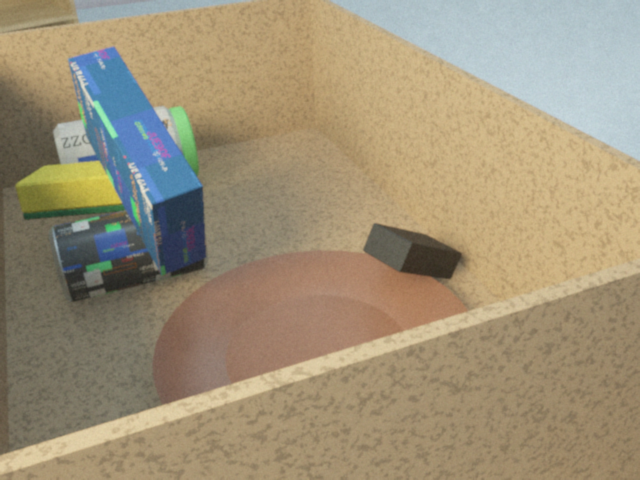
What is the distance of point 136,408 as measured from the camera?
1.549 feet

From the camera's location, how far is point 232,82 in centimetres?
80.9

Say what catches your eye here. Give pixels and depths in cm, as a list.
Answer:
- sponge (67,191): 59.0 cm

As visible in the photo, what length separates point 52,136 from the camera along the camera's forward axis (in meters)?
0.759

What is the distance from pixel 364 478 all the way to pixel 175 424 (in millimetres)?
101

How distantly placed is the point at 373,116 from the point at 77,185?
304 mm

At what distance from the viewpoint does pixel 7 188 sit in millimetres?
767

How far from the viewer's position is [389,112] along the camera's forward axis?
67.1 centimetres

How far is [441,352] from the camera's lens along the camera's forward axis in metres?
0.278

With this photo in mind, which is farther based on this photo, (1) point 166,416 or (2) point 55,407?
(2) point 55,407

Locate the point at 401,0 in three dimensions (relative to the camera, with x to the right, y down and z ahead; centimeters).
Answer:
(54.2, -159.3, 449.4)

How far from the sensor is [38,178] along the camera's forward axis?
1.971 ft

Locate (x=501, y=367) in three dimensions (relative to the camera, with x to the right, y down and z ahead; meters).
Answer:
(0.080, 0.056, 0.299)

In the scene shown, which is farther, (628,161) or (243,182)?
(243,182)

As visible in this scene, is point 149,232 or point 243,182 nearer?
point 149,232

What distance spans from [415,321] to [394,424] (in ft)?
0.800

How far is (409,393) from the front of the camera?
28.3cm

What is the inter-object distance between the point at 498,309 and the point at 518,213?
240mm
